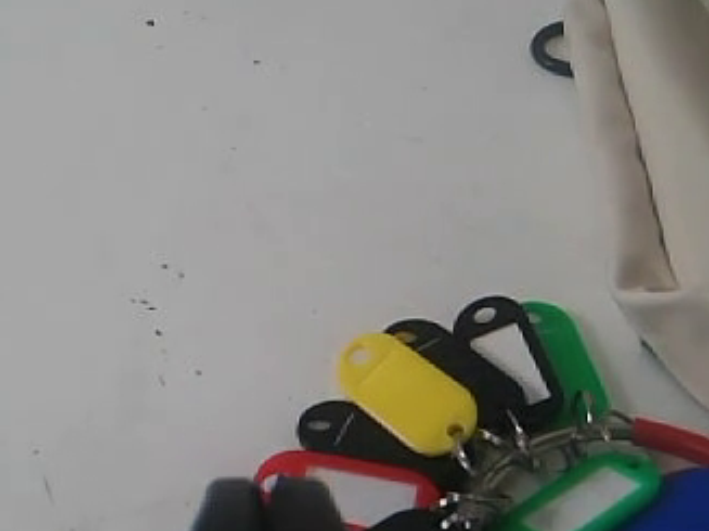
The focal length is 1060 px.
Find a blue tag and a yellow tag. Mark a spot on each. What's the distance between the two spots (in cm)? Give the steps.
Blue tag: at (703, 506), depth ~ 25.2 cm
Yellow tag: at (406, 391), depth ~ 28.0 cm
Gap across the image ~ 6.9 cm
Depth gap = 28.0 - 25.2 = 2.8 cm
Straight-line distance = sqrt(gap across the image**2 + depth gap**2) = sqrt(6.9**2 + 2.8**2) = 7.4 cm
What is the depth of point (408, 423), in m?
0.27
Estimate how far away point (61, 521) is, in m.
0.27
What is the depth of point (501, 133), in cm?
37.6
